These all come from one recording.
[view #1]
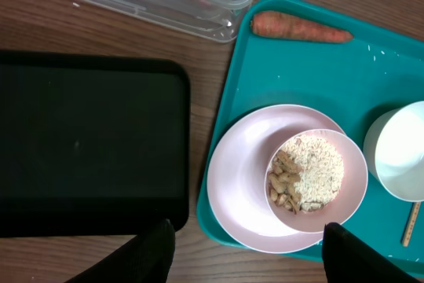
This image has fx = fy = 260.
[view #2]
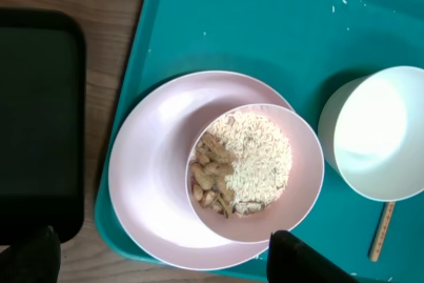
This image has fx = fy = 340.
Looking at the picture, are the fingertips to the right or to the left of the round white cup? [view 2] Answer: Left
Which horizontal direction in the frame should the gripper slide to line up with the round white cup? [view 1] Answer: Right
